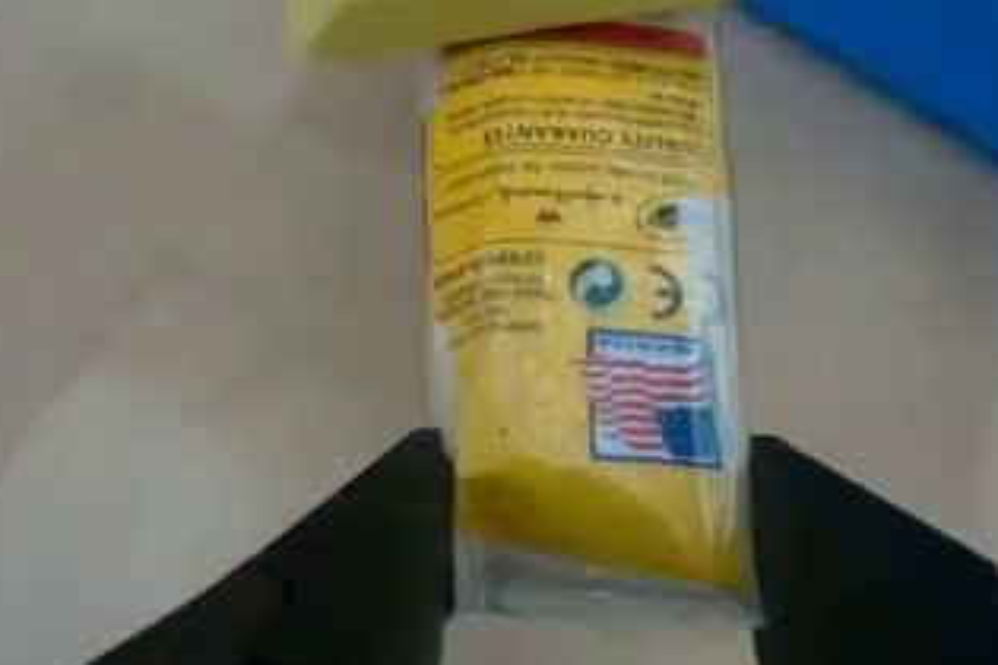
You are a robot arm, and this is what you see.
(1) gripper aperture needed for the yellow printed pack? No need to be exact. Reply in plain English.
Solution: It measures about 3 centimetres.
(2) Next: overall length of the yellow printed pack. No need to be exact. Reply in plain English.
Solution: Roughly 6 centimetres.
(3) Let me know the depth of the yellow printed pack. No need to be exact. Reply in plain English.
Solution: Somewhere near 12 centimetres.
